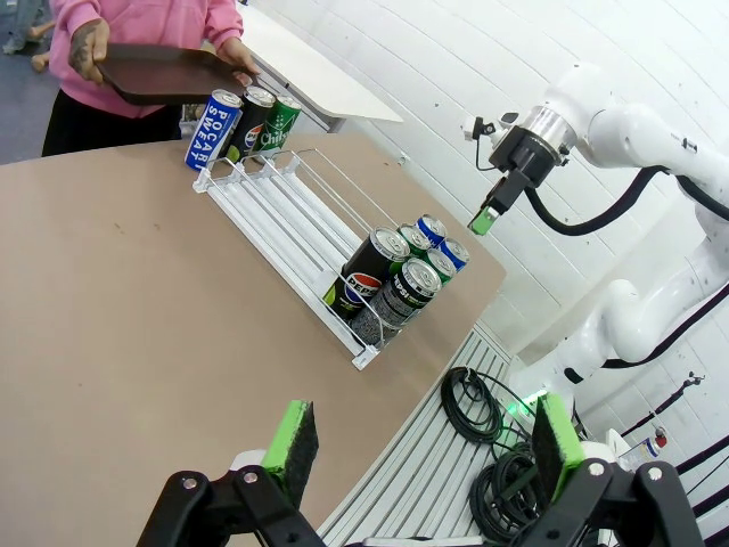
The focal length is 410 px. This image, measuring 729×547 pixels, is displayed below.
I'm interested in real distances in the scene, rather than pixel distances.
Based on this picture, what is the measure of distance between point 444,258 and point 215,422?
1.225 ft

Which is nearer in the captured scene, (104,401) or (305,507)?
(104,401)

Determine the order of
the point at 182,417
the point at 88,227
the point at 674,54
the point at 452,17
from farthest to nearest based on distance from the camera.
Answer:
the point at 452,17 → the point at 674,54 → the point at 88,227 → the point at 182,417

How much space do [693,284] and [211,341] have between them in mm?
878

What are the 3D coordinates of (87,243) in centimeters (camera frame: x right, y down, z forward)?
(-33.1, -4.2, 41.5)

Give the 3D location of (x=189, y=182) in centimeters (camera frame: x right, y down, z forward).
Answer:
(-27.3, -14.9, 59.5)

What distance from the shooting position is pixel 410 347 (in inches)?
25.16

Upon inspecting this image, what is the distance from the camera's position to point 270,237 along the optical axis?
0.612 meters

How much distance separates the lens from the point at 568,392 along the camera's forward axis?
881 mm

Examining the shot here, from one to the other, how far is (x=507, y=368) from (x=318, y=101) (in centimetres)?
96.7

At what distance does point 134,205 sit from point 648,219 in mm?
1897

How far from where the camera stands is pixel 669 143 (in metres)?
0.460

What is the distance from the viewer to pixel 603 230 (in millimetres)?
1664

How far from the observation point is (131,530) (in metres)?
0.260

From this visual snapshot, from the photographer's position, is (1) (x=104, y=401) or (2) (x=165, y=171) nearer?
(1) (x=104, y=401)

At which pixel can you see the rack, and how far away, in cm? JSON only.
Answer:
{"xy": [285, 217], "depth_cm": 67.0}

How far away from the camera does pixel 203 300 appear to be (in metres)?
0.470

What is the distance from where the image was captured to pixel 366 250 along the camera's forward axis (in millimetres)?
508
